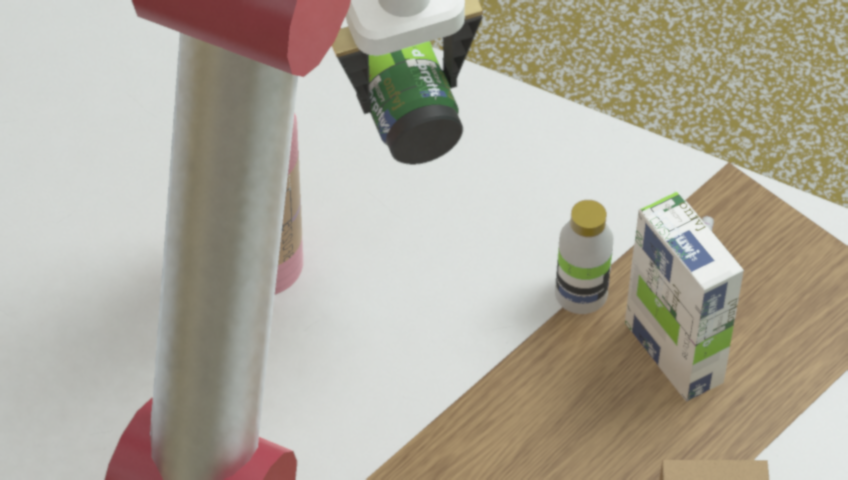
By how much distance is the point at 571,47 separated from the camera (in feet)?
12.105

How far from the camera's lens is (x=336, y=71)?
2.426m

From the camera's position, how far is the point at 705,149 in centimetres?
358.1

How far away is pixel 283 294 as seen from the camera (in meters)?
2.272

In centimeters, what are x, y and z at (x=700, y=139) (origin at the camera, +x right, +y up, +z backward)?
(37.5, 13.6, -359.2)

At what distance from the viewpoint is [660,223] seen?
211.9cm

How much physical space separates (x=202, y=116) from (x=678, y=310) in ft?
1.844

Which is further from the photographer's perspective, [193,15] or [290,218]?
[290,218]

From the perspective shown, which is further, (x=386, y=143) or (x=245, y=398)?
(x=386, y=143)

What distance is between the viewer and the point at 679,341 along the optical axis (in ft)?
7.110

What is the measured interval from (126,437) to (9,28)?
2.058 feet

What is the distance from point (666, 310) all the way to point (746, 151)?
4.745 feet

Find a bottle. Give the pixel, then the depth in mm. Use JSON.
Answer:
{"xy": [584, 259], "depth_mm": 2200}

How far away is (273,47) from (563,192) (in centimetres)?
72.8

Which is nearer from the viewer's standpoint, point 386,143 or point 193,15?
point 193,15

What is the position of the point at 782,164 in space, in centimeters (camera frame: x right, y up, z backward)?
(48.3, 10.2, -356.6)

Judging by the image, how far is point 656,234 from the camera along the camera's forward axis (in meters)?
2.118

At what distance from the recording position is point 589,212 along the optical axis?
2.188 meters
